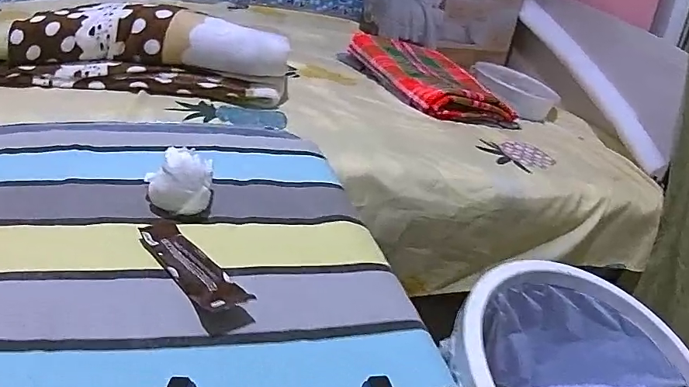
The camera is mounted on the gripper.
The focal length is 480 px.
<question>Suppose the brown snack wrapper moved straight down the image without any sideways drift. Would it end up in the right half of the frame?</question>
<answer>no</answer>
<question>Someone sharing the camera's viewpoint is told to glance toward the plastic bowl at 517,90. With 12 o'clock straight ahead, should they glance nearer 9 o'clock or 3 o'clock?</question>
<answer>3 o'clock</answer>
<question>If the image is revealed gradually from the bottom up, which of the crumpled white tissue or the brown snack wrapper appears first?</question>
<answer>the brown snack wrapper</answer>
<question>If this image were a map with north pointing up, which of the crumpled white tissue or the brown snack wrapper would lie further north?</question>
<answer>the crumpled white tissue</answer>
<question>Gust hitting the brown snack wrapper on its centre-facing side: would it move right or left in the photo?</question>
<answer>left</answer>
